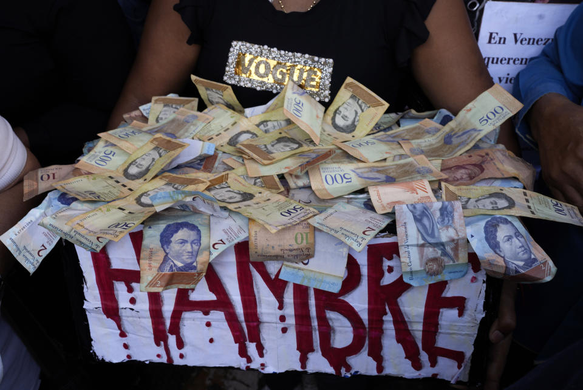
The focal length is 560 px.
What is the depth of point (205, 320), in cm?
60.3
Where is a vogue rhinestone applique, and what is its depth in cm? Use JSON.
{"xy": [277, 70], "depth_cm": 70.6}
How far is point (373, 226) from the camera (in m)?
0.543
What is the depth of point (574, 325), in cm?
59.7
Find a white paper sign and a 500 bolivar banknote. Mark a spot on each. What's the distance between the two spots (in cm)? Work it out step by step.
White paper sign: at (286, 316), depth ≈ 59.3 cm
500 bolivar banknote: at (367, 175), depth ≈ 61.7 cm
Gap across the image ≈ 17.6 cm
Depth gap = 61.7 − 59.3 = 2.4 cm
Total distance = √(gap across the image² + depth gap²) = √(17.6² + 2.4²) = 17.8 cm
